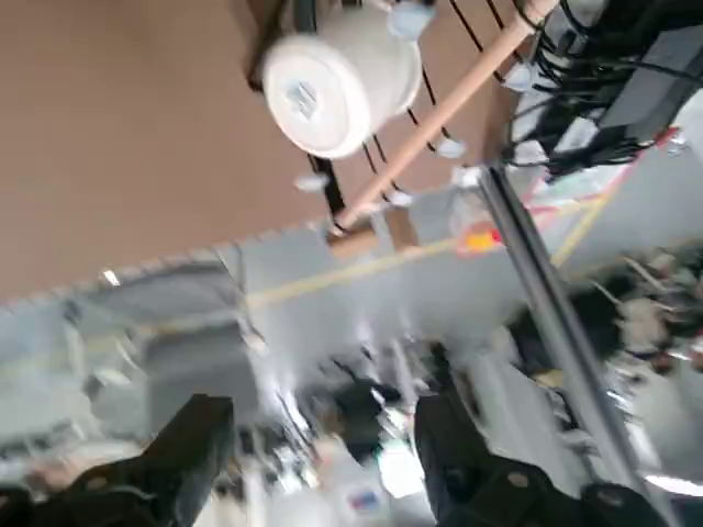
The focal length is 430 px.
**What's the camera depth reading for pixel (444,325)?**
Around 4.67 m.

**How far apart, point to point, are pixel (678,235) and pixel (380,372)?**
Around 3.30 m.

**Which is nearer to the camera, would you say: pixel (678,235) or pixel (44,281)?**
Pixel (44,281).

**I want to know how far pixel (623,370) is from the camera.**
Around 4.78 m.

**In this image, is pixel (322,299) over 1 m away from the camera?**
Yes.

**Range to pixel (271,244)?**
Around 2.51 m.

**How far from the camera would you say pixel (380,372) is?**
Around 4.94 m.

